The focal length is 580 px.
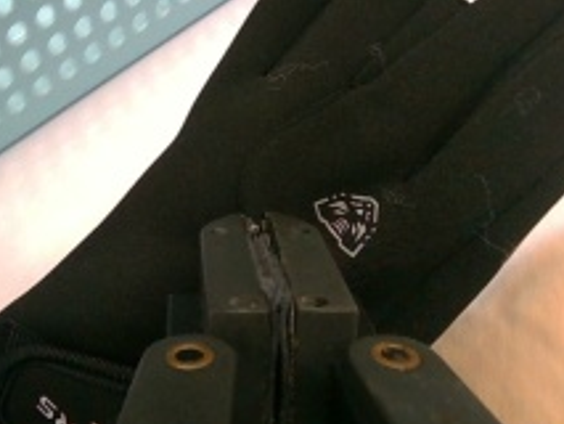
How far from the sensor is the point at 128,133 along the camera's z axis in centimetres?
27.6

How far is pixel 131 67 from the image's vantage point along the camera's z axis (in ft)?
0.988

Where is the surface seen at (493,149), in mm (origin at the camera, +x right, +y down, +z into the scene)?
(45, -13, 133)

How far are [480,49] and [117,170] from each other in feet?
0.579

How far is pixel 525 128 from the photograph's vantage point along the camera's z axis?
0.431 ft

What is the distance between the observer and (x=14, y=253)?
0.787 ft

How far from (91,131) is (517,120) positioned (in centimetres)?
20.6

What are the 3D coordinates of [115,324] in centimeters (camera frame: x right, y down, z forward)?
(-4.0, 2.7, 13.2)

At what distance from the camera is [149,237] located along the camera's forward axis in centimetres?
13.6

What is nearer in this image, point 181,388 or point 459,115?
point 181,388

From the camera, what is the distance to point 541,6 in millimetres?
135

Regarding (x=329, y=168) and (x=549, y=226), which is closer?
(x=329, y=168)

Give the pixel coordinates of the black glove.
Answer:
[387,139]

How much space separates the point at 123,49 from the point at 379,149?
7.77 inches

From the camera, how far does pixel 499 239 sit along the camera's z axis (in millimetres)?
123

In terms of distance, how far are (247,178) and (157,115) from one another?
0.164 m

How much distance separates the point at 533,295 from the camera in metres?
0.205

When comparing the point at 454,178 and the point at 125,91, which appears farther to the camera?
the point at 125,91
